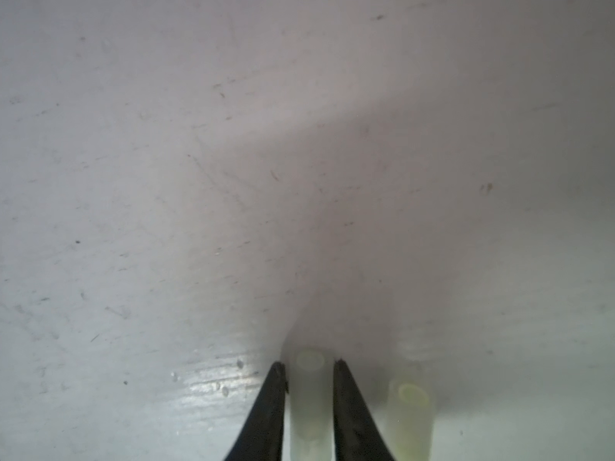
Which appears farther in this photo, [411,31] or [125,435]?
[125,435]

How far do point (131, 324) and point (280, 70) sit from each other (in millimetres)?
101

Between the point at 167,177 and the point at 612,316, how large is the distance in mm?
158

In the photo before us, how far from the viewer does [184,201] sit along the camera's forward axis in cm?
9.0

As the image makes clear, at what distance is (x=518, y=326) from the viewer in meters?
0.09

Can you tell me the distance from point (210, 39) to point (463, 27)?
81 millimetres

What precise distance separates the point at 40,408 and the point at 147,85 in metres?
0.12

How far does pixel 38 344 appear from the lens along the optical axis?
0.10 m

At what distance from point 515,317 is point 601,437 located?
0.171 feet

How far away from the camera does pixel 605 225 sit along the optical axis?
3.34 inches

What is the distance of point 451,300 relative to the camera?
3.60 inches

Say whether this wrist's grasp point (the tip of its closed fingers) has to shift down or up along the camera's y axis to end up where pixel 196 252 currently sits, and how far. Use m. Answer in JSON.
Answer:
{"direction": "up", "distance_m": 0.042}

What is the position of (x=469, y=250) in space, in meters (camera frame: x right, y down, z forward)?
(0.056, 0.006, 0.089)

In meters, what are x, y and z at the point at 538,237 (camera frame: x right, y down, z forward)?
(0.078, 0.002, 0.087)

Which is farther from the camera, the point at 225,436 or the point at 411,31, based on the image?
the point at 225,436

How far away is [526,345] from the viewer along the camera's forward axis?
0.09 meters

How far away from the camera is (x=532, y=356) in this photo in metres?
0.09

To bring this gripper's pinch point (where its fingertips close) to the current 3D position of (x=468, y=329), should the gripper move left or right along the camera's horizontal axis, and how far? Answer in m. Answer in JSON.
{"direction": "right", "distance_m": 0.058}

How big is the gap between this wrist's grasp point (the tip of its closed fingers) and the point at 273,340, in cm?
1.6

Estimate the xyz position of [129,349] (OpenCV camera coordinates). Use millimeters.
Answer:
(-67, 42, 99)

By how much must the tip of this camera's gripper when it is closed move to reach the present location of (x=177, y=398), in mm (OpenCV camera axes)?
(-50, 12, 6)

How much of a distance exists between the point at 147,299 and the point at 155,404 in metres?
0.04

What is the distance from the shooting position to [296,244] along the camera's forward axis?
9.2cm

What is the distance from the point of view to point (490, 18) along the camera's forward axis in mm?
80
